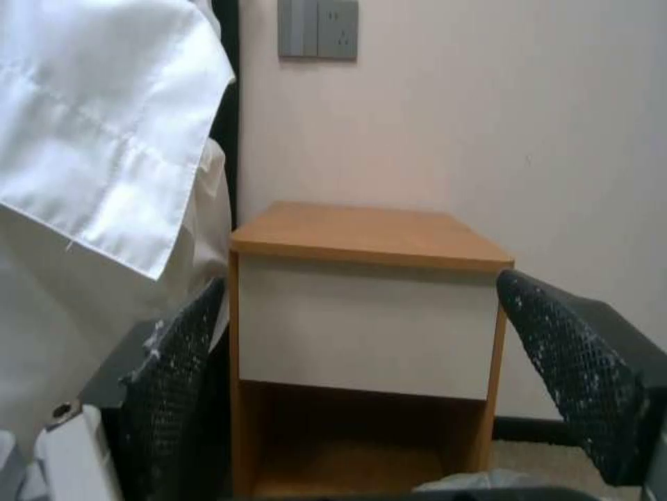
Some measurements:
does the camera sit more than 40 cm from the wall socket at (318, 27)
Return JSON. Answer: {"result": true}
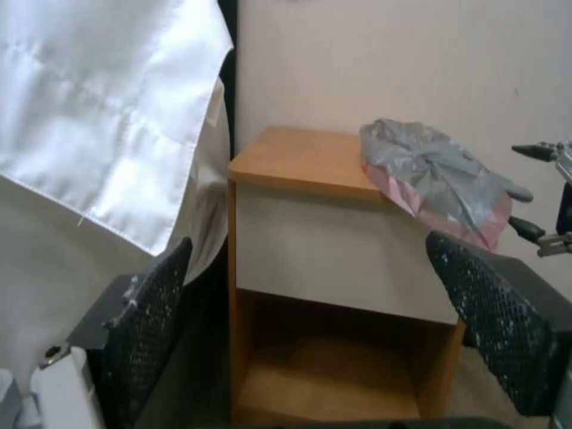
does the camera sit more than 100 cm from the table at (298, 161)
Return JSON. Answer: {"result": false}
